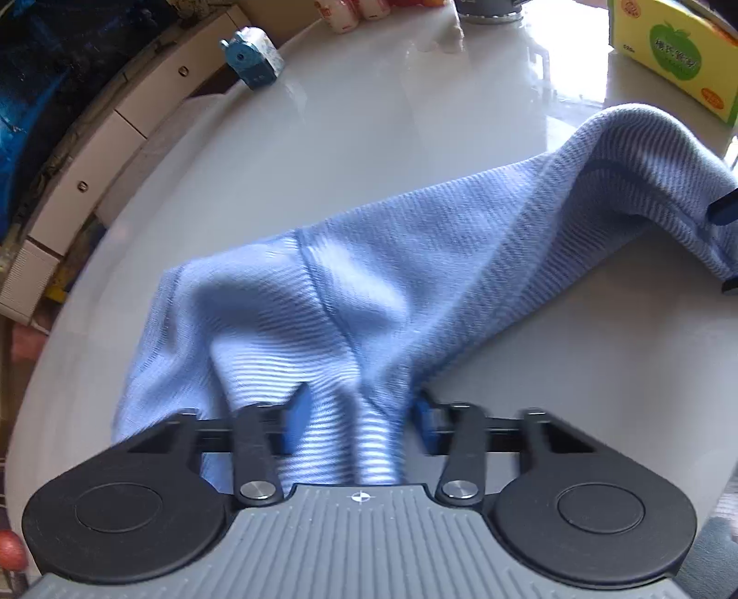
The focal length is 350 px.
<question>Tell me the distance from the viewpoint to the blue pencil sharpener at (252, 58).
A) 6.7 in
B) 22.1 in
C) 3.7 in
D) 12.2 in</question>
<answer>D) 12.2 in</answer>
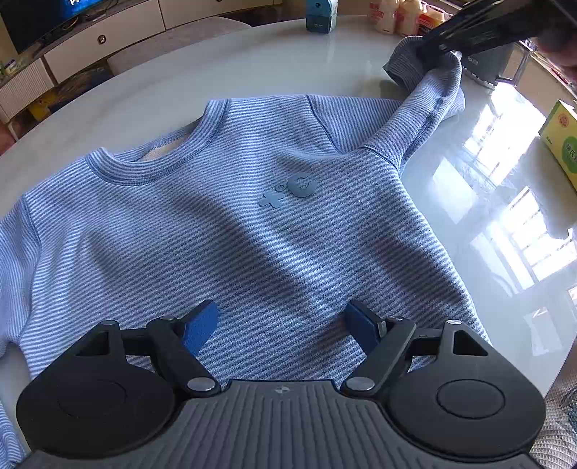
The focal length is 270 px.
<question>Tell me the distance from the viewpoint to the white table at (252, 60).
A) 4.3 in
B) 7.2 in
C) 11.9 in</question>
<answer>C) 11.9 in</answer>
